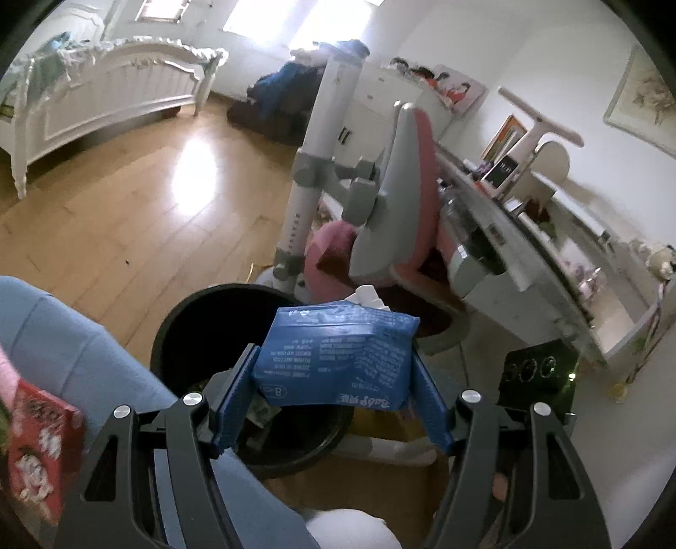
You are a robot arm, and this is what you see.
> If I'm looking through this camera, how far away is the black round trash bin at (185, 320)?
12.7 inches
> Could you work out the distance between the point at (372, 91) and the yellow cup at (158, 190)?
not in the image
> I'd like the distance from the camera to the cluttered desk at (527, 253).
8.3 inches
